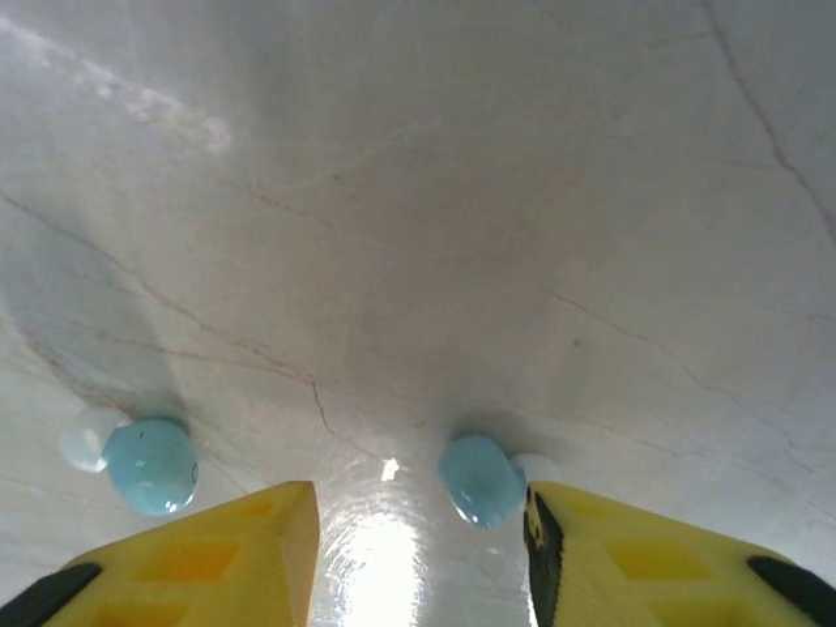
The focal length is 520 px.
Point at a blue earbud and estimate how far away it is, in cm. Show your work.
Position in the image: (481, 480)
Endpoints: (445, 448), (514, 514)
Size in pixels = √((514 − 445)² + (514 − 448)²) = 95 px
True size ≈ 1.9 cm
Depth = focal length × true size ÷ size in pixels = 520 × 1.9 ÷ 95 = 10.4 cm
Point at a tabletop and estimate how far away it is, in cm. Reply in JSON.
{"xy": [456, 196], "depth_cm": 7.2}
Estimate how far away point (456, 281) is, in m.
0.08
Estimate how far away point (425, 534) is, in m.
0.14
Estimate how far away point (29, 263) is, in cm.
7.9
